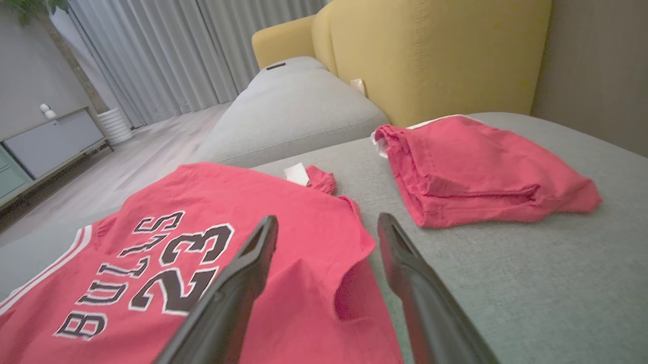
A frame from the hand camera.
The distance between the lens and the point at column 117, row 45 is 298 centimetres.
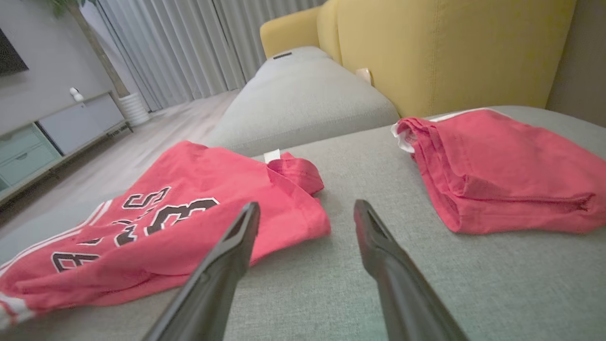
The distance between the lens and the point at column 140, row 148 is 208 centimetres.
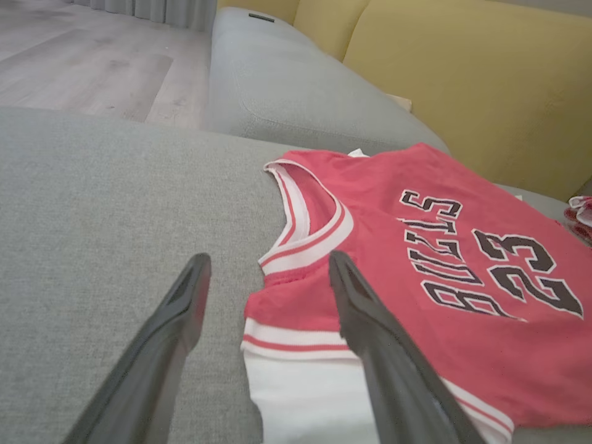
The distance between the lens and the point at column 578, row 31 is 63 centimetres.
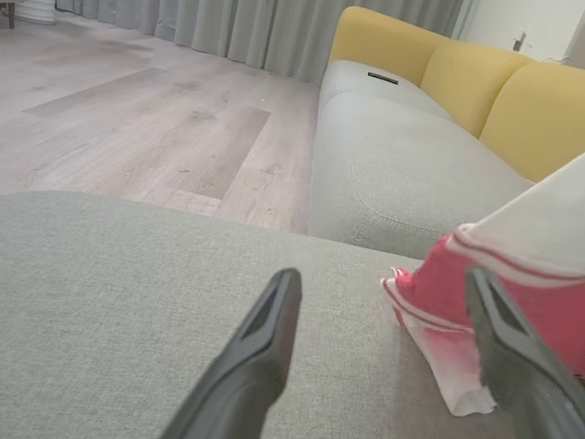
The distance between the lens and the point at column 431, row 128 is 120 centimetres.
